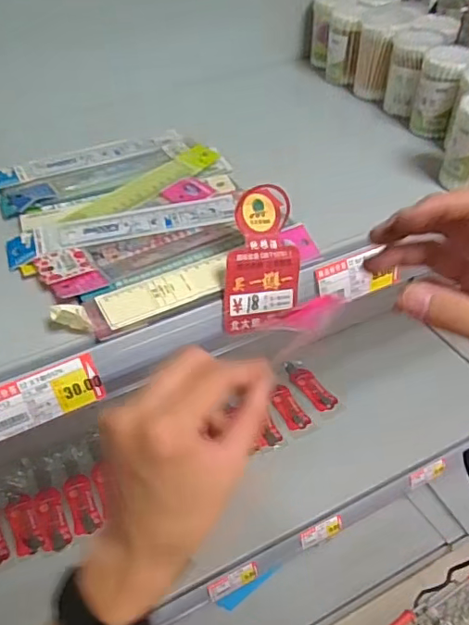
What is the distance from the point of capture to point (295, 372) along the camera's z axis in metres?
1.165

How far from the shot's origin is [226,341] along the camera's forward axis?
444mm

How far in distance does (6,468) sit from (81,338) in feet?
2.248

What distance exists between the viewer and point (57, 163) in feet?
1.939

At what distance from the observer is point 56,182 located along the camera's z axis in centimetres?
54.8

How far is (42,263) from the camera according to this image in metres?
0.455

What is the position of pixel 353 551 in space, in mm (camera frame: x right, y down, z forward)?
(337, 681, 1386)

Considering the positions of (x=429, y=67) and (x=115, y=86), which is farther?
(x=115, y=86)

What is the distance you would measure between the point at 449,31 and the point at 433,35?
2.3 cm

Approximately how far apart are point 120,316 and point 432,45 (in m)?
0.455

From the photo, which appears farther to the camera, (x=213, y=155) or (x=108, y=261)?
(x=213, y=155)

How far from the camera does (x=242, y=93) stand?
886mm

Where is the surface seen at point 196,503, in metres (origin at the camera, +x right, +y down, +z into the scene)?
(-0.020, 0.100, 0.257)

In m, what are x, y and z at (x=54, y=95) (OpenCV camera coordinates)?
(-0.263, -0.300, 0.840)

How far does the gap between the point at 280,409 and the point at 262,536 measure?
26.1cm

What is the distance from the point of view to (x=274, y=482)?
3.299ft

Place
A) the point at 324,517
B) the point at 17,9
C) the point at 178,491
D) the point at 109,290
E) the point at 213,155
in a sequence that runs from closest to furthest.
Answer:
the point at 178,491
the point at 109,290
the point at 213,155
the point at 17,9
the point at 324,517

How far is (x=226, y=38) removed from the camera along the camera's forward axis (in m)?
0.872

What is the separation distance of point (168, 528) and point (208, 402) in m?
0.070

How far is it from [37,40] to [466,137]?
0.606 metres

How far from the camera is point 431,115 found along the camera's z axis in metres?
0.624

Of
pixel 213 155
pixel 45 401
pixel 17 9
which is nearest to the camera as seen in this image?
pixel 45 401

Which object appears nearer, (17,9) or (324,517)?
(17,9)
